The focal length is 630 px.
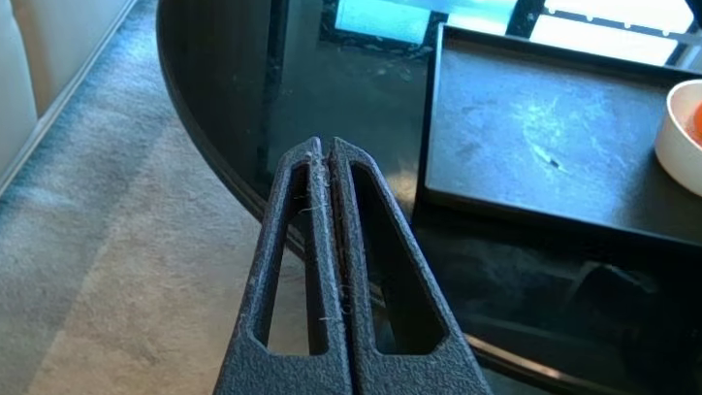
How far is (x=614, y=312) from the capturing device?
1.541ft

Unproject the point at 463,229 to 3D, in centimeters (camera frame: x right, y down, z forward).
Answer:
(8.5, 2.5, 50.0)

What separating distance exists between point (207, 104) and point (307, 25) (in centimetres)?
16.5

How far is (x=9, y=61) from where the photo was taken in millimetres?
788

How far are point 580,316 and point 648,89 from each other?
0.300m

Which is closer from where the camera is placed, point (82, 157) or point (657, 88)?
point (657, 88)

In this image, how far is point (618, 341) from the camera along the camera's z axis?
17.84 inches

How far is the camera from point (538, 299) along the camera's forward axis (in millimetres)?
467

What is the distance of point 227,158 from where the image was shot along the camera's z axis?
511mm

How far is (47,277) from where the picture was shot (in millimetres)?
903

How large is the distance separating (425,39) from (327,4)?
0.376ft

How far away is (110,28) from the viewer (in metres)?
1.107

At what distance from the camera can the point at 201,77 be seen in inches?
22.74

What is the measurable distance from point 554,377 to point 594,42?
0.431m

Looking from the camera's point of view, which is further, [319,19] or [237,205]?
[237,205]

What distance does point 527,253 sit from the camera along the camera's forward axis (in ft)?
1.619

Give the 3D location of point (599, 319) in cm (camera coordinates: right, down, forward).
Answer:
(17.1, 8.5, 46.4)

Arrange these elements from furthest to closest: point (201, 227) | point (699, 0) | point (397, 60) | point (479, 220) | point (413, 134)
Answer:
point (201, 227), point (699, 0), point (397, 60), point (413, 134), point (479, 220)

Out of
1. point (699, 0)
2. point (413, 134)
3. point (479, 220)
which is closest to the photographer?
point (479, 220)

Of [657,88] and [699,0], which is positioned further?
[699,0]

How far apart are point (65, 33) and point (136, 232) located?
0.328 meters

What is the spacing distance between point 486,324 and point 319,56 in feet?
1.031

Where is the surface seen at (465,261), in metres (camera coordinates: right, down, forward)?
(0.083, 0.047, 0.479)
